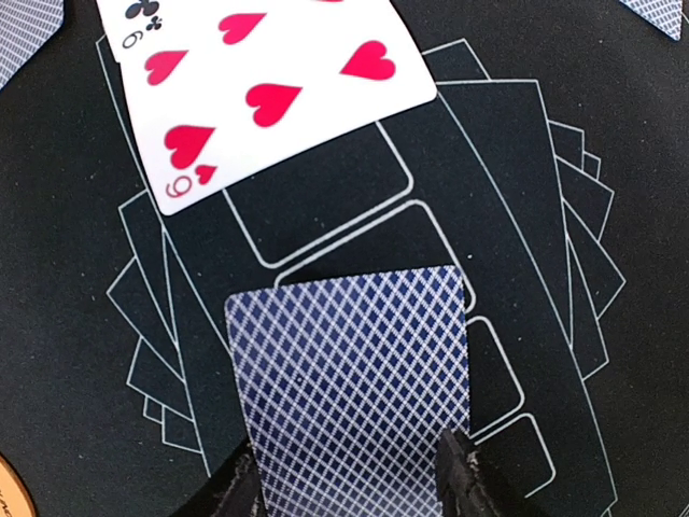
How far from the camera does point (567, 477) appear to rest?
0.310 feet

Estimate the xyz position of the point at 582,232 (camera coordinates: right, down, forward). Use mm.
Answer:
(70, -7, 94)

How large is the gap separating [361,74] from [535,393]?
0.344 feet

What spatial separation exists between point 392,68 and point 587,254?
79 mm

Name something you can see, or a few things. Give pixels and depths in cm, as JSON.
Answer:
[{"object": "board card", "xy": [350, 377], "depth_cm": 8.0}]

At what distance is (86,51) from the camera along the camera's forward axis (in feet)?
0.307

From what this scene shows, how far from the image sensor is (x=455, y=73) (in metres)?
0.094

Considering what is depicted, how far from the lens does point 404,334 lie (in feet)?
0.268

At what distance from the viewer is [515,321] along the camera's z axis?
3.71 inches

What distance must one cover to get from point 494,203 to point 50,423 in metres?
0.170

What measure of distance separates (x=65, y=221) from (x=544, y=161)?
150 mm

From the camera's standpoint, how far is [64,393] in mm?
94

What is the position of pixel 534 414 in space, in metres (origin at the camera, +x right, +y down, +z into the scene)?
(0.056, 0.048, 0.094)

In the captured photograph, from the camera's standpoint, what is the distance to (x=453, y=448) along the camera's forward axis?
0.078 metres

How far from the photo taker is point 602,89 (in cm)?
9.4
